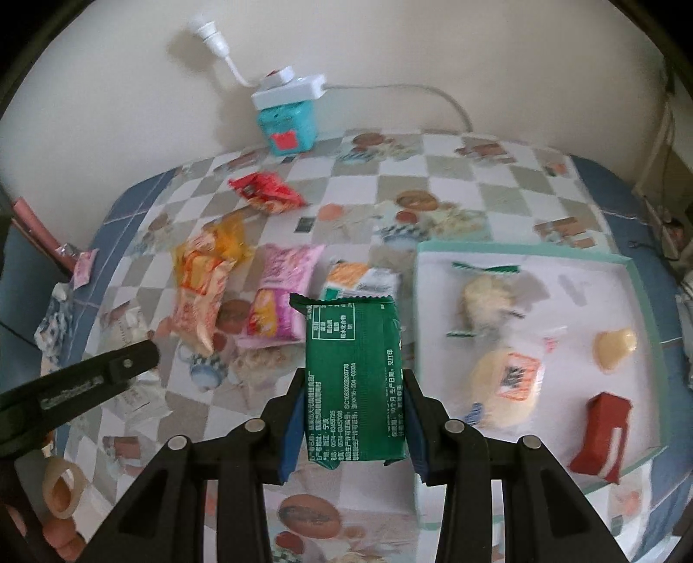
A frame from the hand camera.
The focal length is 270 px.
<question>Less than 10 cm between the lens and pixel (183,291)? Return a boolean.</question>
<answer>False</answer>
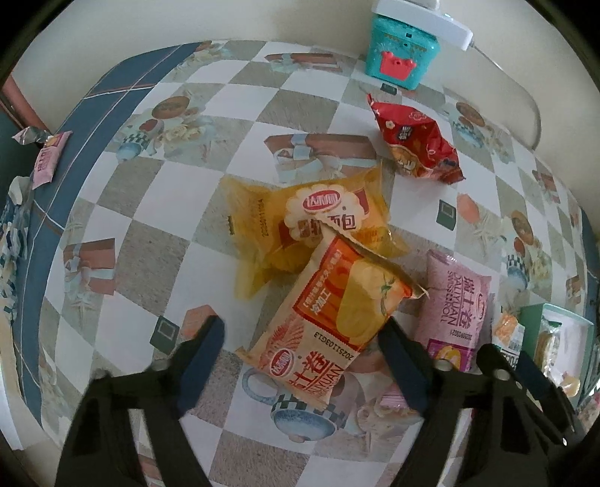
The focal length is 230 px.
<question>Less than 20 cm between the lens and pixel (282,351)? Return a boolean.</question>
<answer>True</answer>
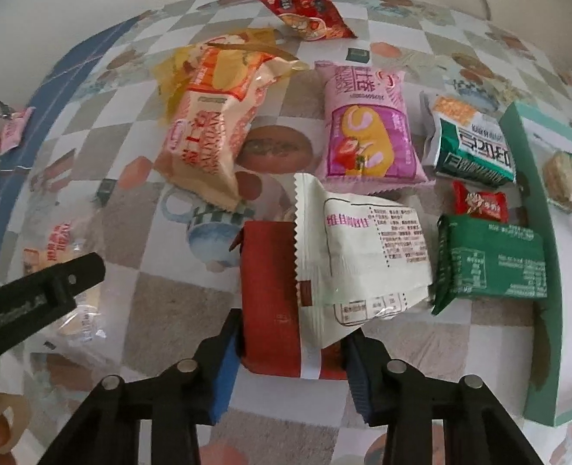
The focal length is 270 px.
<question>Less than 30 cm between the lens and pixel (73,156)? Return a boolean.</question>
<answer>True</answer>
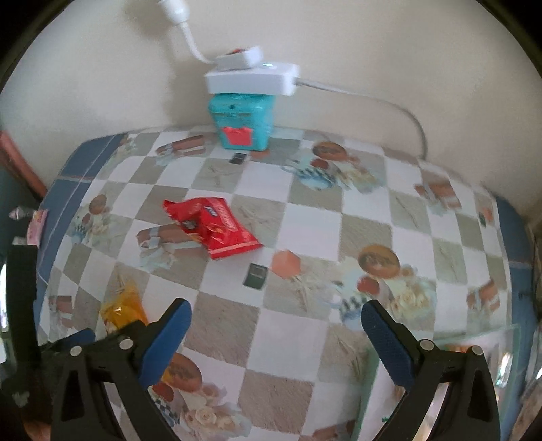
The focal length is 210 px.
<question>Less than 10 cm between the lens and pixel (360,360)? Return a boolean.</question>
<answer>False</answer>
